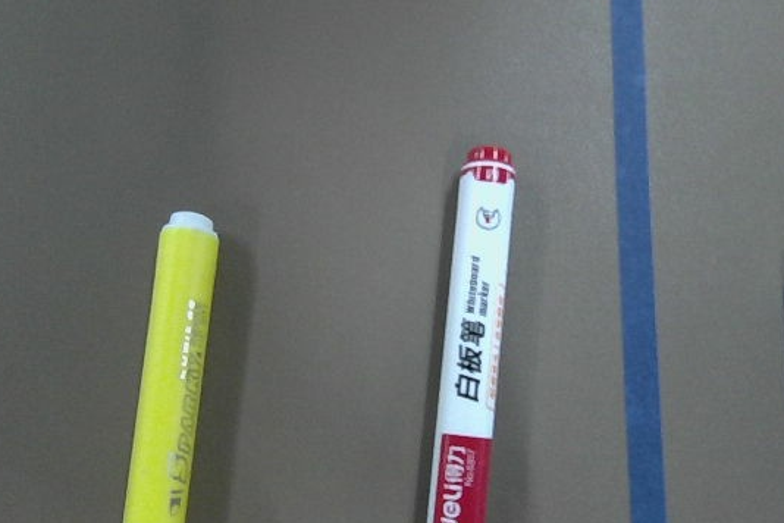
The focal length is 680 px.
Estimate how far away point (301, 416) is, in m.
0.189
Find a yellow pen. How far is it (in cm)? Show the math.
Position in the image: (185, 269)
Edge pixels: (133, 432), (193, 440)
Apparent span = √((193 - 133)² + (440 - 432)²) = 61 px
Physical span ≈ 1.5 cm
Distance = focal length × physical span / apparent span = 680 × 1.5 / 61 = 16.7 cm
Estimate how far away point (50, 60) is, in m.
0.204
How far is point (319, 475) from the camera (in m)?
0.187
